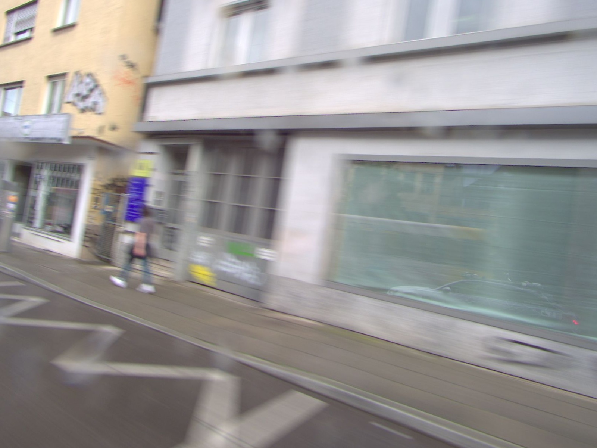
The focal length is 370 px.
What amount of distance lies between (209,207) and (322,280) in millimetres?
3510

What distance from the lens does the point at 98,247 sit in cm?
1067

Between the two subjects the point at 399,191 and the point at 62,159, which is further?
the point at 62,159

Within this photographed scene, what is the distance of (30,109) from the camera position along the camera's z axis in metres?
13.0

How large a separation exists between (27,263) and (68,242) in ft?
7.26

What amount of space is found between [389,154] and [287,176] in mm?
1907

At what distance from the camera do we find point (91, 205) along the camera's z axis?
1048 centimetres

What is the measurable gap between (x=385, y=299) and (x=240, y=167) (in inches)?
167

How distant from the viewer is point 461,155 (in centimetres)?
526

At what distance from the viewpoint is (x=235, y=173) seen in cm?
792

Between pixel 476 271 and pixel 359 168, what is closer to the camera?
pixel 476 271

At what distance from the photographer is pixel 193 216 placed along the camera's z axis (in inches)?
327

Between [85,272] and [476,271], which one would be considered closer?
[476,271]

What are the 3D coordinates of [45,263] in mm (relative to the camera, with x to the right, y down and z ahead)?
(-6194, 937, 9087)

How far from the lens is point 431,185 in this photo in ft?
17.8

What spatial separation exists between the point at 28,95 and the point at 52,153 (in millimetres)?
3184

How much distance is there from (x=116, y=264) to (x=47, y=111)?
7.16m

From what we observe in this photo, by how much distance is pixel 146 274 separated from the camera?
706cm

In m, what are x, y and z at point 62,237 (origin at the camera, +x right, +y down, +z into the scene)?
(-6.92, 0.39, 10.90)

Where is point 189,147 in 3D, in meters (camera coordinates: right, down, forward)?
(-2.55, -1.73, 8.72)

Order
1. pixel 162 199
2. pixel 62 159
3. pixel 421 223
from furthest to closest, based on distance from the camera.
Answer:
pixel 62 159 > pixel 162 199 > pixel 421 223

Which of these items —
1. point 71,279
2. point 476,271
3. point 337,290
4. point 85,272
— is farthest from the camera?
point 85,272

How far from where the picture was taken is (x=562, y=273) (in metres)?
4.50
